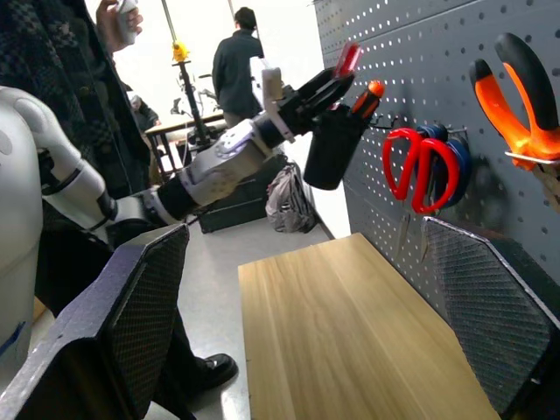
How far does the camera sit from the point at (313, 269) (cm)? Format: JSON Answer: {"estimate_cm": 68.9}
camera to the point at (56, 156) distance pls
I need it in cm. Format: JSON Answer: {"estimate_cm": 38.1}
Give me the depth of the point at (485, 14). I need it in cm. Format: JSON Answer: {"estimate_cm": 28.4}
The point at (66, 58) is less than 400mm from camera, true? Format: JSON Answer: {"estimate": false}
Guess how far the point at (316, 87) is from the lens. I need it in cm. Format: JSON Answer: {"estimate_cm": 40.6}
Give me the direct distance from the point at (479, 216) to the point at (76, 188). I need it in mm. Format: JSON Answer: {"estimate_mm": 450}
